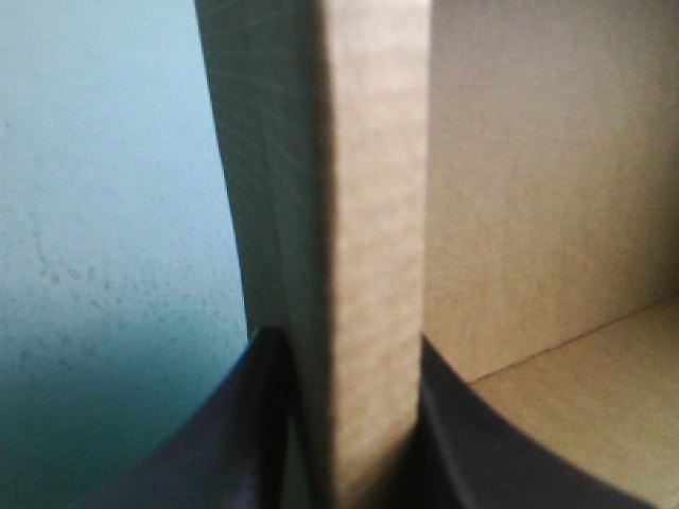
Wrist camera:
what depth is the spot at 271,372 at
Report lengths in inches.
I'd say 3.7 in.
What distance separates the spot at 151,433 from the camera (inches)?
Its depth is about 11.9 in.
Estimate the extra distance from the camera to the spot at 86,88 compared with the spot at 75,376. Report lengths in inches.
It's 2.9 in deeper.
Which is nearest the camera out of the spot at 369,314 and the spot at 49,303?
That's the spot at 369,314.
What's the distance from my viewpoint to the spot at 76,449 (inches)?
Close to 10.9 in.
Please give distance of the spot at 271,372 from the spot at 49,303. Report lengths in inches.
The distance is about 9.8 in.
